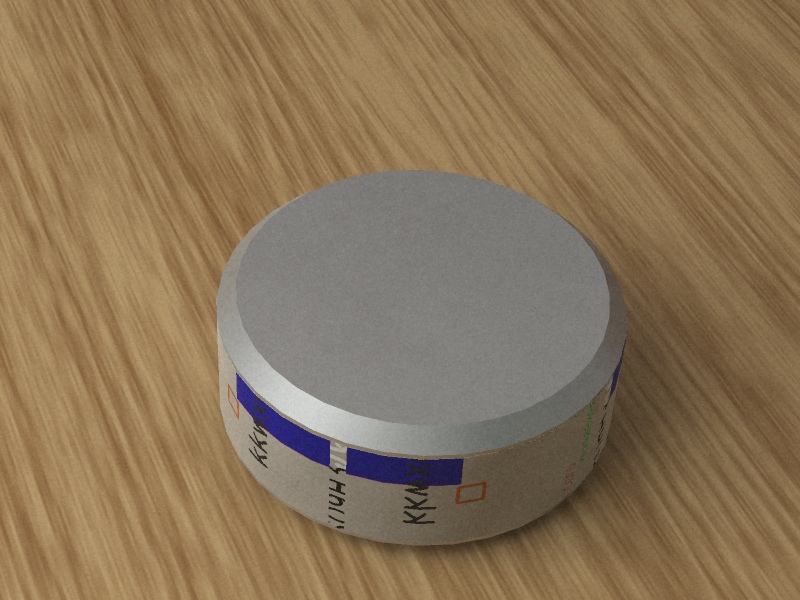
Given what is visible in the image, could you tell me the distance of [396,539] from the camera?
345 mm

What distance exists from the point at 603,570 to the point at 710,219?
0.116 m

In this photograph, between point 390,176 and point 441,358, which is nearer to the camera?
point 441,358

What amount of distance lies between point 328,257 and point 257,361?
33 millimetres

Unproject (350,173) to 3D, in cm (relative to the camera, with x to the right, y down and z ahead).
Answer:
(-1.3, -3.2, 43.7)

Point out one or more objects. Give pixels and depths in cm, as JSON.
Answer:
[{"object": "can", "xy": [418, 356], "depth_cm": 34.1}]

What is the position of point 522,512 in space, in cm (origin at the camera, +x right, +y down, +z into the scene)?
(2.5, 4.3, 34.8)

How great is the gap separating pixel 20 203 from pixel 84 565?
0.114 m

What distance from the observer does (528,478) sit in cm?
34.1

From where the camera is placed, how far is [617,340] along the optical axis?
35.1 cm

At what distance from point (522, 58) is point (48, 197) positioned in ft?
0.450

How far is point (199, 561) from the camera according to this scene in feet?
1.135

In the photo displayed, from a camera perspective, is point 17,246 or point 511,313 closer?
point 511,313

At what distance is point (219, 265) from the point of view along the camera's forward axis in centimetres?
41.0

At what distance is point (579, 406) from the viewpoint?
13.32 inches

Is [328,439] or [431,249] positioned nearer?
[328,439]

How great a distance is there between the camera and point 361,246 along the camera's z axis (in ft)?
1.196

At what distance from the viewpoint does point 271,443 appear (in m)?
0.343
